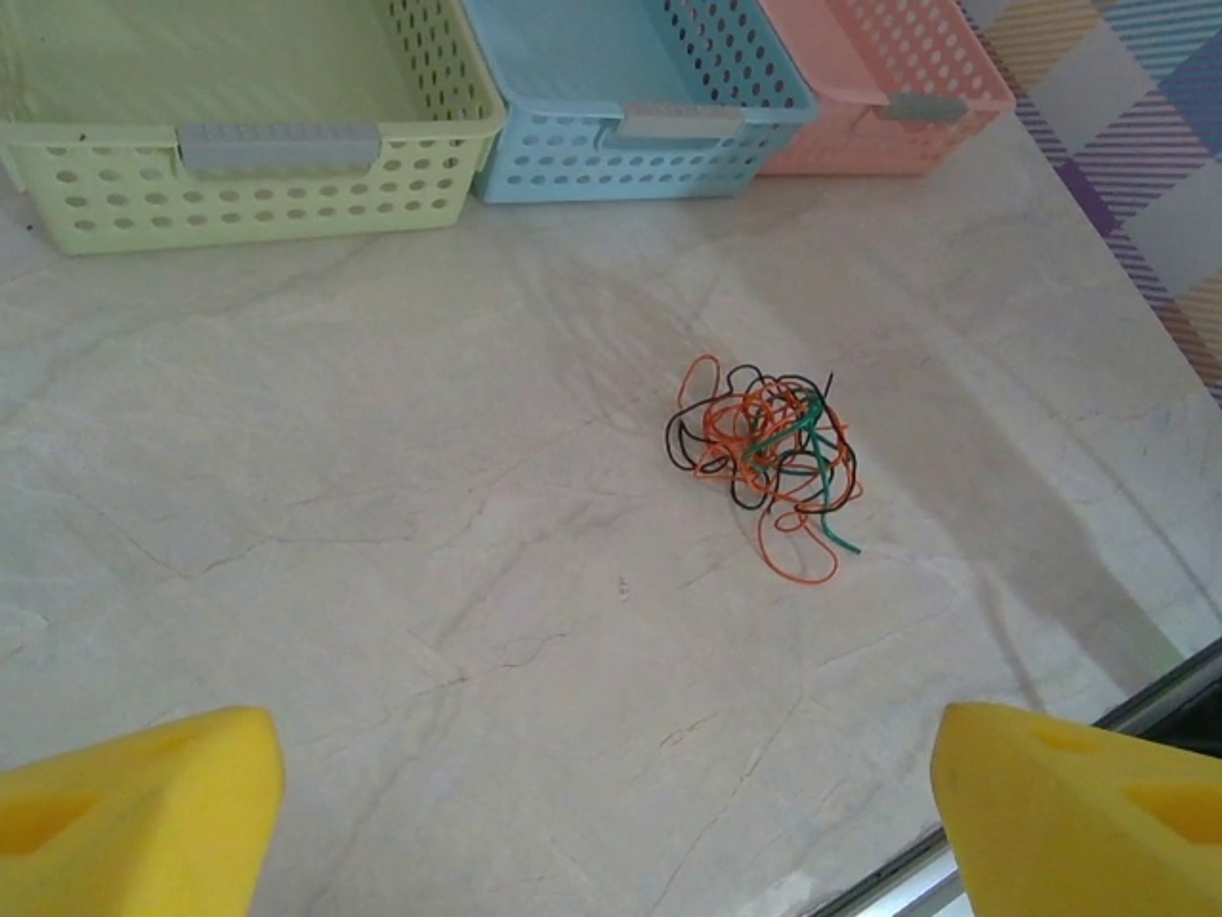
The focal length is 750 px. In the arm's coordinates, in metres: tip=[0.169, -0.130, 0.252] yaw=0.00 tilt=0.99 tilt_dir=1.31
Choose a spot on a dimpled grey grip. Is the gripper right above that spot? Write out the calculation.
Dimpled grey grip: at (214, 148)
Where the gripper would land: (385, 820)
Offset right in the picture ≈ -0.105 m
Offset up in the picture ≈ 0.237 m
Picture right, in the arm's axes = (cos(yaw), sin(yaw)) = (cos(0.00), sin(0.00)) = (1.000, 0.000)
Picture up, in the arm's axes = (-sin(yaw), cos(yaw)) = (0.000, 1.000)
Move = offset right * picture right + offset up * picture up = -0.105 * (1.000, 0.000) + 0.237 * (0.000, 1.000) = (-0.105, 0.237) m
Target = tip + move = (0.169, -0.130) + (-0.105, 0.237) = (0.064, 0.107) m
Length of the move = sqrt((-0.105)^2 + 0.237^2) = 0.259 m
Lined up (within 0.02 m)? 0.259 >= 0.02, so no
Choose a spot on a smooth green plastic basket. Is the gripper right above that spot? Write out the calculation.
Smooth green plastic basket: at (172, 85)
Where the gripper would land: (385, 820)
Offset right in the picture ≈ -0.154 m
Offset up in the picture ≈ 0.350 m
Picture right, in the arm's axes = (cos(yaw), sin(yaw)) = (cos(0.00), sin(0.00)) = (1.000, 0.000)
Picture up, in the arm's axes = (-sin(yaw), cos(yaw)) = (0.000, 1.000)
Move = offset right * picture right + offset up * picture up = -0.154 * (1.000, 0.000) + 0.350 * (0.000, 1.000) = (-0.154, 0.350) m
Target = tip + move = (0.169, -0.130) + (-0.154, 0.350) = (0.015, 0.220) m
Length of the move = sqrt((-0.154)^2 + 0.350^2) = 0.382 m
Lined up (within 0.02 m)? 0.382 >= 0.02, so no
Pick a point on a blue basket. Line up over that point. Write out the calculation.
Blue basket: at (676, 115)
Where the gripper would land: (385, 820)
Offset right in the picture ≈ 0.101 m
Offset up in the picture ≈ 0.337 m
Picture right, in the arm's axes = (cos(yaw), sin(yaw)) = (cos(0.00), sin(0.00)) = (1.000, 0.000)
Picture up, in the arm's axes = (-sin(yaw), cos(yaw)) = (0.000, 1.000)
Move = offset right * picture right + offset up * picture up = 0.101 * (1.000, 0.000) + 0.337 * (0.000, 1.000) = (0.101, 0.337) m
Target = tip + move = (0.169, -0.130) + (0.101, 0.337) = (0.270, 0.207) m
Length of the move = sqrt(0.101^2 + 0.337^2) = 0.352 m
Lined up before the move (within 0.02 m)? 0.352 >= 0.02, so no
